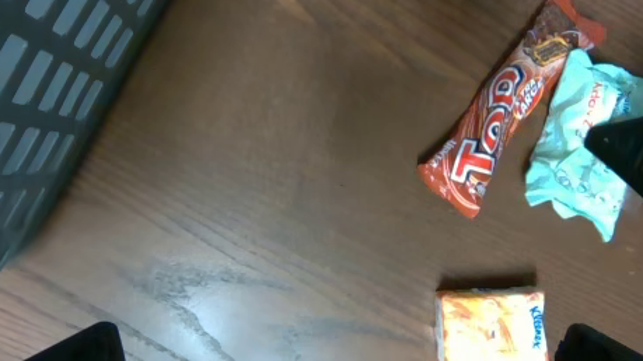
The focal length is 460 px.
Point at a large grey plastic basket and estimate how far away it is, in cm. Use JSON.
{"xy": [21, 11], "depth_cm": 17.6}
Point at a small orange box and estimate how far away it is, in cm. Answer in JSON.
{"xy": [492, 333], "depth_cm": 30.7}
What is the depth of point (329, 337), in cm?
33.0
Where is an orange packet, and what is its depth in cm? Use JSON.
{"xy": [457, 171], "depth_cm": 31.4}
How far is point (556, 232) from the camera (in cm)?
34.3
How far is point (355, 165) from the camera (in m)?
0.333
